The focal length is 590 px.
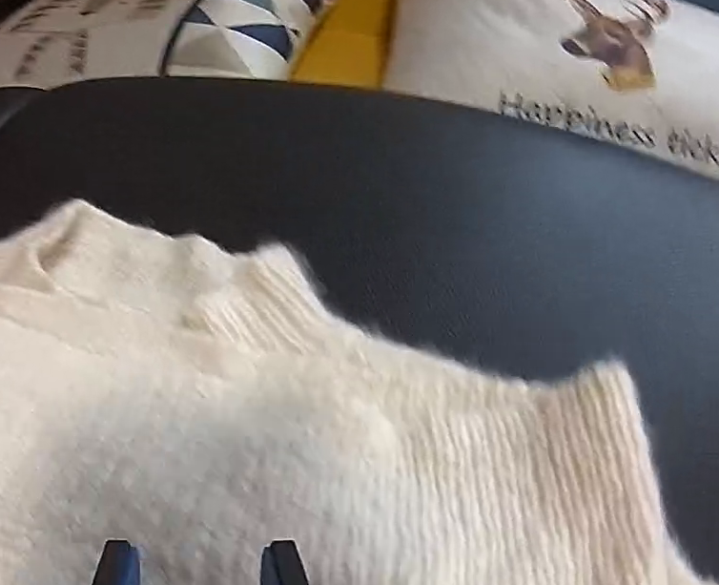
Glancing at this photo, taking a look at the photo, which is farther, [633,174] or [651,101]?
[651,101]

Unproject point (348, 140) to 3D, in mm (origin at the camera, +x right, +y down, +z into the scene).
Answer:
(-3, -79, 301)

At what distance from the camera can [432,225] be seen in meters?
0.26

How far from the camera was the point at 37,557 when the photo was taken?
0.12 metres

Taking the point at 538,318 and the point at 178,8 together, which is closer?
the point at 538,318

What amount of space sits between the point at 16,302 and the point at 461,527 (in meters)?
0.17

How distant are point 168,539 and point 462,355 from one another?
0.12 m

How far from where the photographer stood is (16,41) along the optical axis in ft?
2.05

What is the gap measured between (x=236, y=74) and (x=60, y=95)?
0.24 m

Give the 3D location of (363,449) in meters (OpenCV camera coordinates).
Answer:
(0.002, 0.043, 0.162)

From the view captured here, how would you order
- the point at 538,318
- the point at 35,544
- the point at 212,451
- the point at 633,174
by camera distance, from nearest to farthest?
the point at 35,544 → the point at 212,451 → the point at 538,318 → the point at 633,174

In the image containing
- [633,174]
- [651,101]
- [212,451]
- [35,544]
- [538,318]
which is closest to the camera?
[35,544]

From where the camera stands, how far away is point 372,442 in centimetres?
16.4

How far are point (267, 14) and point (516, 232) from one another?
1.654 ft

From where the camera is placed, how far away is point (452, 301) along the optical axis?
0.758ft

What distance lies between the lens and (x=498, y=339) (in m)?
0.22

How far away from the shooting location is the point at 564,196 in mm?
274

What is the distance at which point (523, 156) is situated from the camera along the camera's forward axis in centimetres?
29.4

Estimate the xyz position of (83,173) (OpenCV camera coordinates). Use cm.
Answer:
(-14.8, -7.1, 29.6)

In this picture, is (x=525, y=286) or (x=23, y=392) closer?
(x=23, y=392)

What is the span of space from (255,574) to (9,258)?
16.8 centimetres

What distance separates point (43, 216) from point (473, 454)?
0.24 m

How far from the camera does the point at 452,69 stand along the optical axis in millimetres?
554
